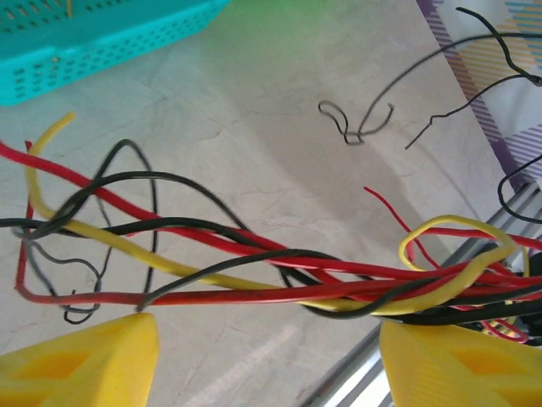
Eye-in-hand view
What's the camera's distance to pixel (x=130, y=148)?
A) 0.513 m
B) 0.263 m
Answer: B
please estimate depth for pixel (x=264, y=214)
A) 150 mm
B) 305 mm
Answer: B
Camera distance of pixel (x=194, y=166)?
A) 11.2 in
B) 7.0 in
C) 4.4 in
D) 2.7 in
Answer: A
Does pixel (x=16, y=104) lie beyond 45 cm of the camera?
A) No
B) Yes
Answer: A
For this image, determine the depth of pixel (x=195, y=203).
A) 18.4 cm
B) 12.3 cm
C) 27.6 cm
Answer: C
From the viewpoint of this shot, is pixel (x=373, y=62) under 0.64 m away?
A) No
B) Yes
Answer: B
